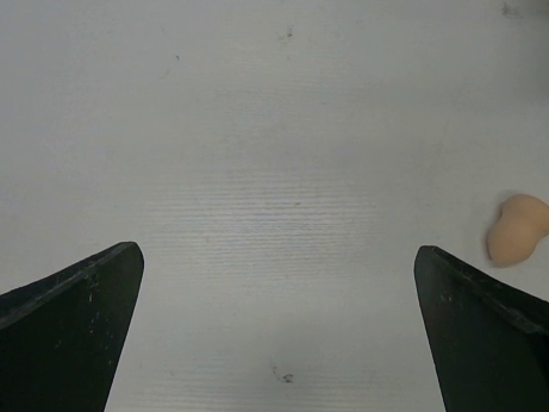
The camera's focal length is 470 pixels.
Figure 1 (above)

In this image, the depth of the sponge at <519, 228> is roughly 32.7 centimeters.
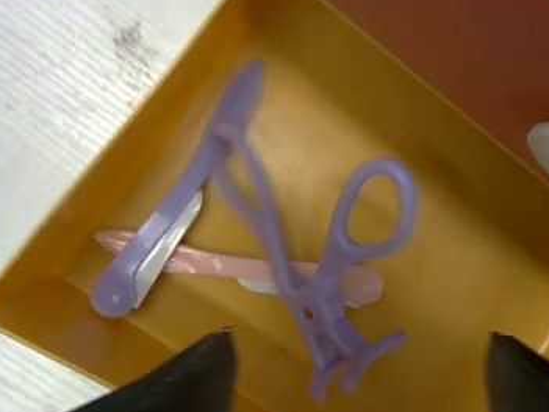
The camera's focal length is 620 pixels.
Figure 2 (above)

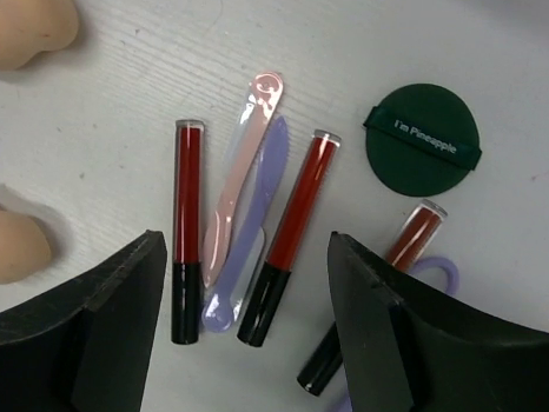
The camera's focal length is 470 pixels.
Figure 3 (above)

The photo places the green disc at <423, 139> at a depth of 21.4 centimeters.
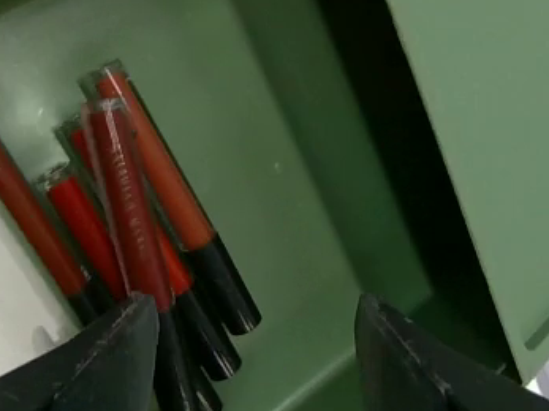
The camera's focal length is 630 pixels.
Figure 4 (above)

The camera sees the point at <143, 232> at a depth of 18.3 centimeters.
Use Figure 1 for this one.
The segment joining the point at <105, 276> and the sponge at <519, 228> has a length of 30.1 centimeters.
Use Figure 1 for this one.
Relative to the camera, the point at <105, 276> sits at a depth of 12.4 centimeters.
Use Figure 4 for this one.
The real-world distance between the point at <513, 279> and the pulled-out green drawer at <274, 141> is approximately 9.8 centimeters.
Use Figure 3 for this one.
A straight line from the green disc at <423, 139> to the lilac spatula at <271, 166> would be 7.0 centimeters long.
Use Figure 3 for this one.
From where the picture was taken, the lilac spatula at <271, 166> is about 21.8 centimeters away.
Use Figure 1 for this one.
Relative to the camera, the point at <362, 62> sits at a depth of 38.0 centimeters.
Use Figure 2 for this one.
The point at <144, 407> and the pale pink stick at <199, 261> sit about 14.1 centimeters from each other.
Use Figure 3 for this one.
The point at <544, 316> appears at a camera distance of 23.0 centimeters.
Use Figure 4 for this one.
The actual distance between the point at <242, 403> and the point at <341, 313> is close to 5.5 centimeters.
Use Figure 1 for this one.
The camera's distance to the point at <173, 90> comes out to 37.8 centimeters.
